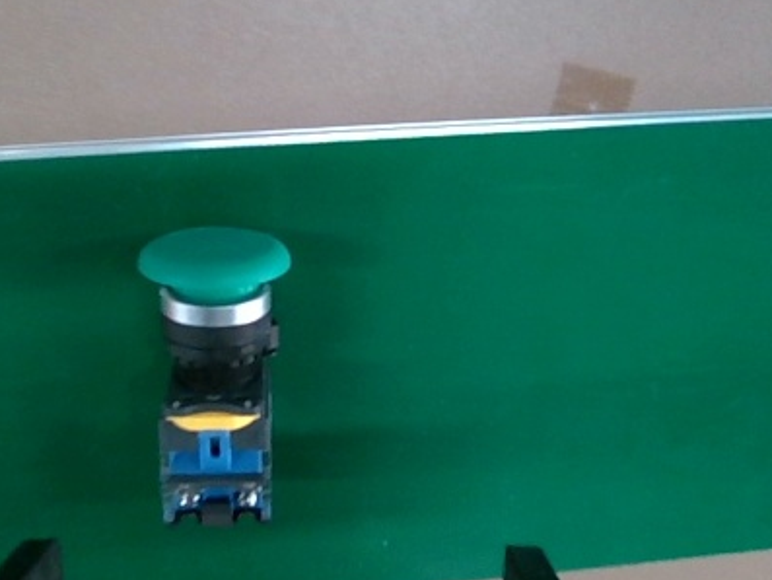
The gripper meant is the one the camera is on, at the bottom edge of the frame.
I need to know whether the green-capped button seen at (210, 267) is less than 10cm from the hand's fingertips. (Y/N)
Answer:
Y
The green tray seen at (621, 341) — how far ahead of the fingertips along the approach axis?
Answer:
Something like 7.1cm.
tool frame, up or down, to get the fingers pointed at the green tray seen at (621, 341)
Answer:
Move the gripper up.
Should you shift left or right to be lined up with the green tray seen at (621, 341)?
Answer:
Right, that's it.
